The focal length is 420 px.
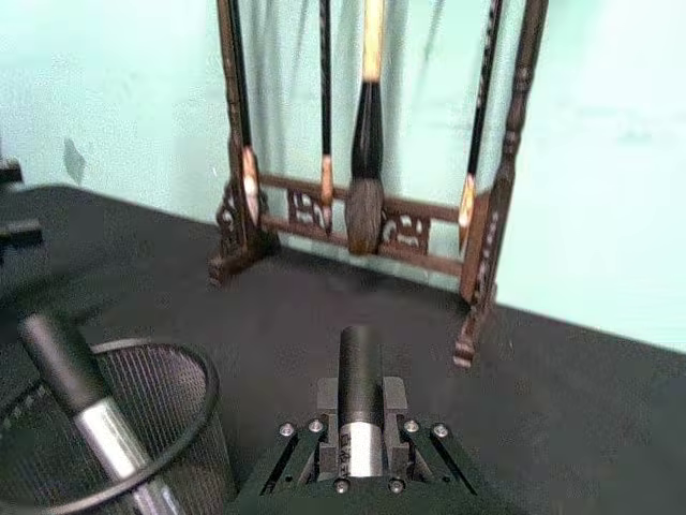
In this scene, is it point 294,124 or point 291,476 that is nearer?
point 291,476

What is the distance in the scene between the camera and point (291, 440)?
132mm

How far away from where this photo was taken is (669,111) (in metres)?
0.28

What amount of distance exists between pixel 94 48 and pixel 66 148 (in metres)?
0.21

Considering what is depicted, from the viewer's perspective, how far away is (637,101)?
0.28m

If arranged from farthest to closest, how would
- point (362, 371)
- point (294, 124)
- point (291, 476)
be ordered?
1. point (294, 124)
2. point (362, 371)
3. point (291, 476)

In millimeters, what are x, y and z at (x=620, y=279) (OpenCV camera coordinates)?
(223, 17, 333)

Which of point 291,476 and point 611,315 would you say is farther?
point 611,315

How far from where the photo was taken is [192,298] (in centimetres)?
40.8

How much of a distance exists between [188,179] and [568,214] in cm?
45.5

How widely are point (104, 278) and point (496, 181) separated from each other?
398 mm

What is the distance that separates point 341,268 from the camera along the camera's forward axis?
0.46 metres

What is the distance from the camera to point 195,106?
50.5 centimetres

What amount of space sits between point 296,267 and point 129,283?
0.17 meters

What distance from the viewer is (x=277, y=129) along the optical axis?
454 millimetres

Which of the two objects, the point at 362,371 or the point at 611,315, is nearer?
the point at 362,371

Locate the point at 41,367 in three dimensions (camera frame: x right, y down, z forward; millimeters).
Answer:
(-123, 45, 171)

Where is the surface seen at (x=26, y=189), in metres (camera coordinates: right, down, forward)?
(-0.540, -0.117, 0.718)

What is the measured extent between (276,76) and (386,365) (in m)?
0.30

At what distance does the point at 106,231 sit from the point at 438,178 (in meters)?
0.44

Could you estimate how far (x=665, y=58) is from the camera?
268 mm

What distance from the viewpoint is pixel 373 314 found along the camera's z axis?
1.253ft

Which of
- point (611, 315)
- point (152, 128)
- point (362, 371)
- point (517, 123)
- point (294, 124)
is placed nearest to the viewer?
point (362, 371)
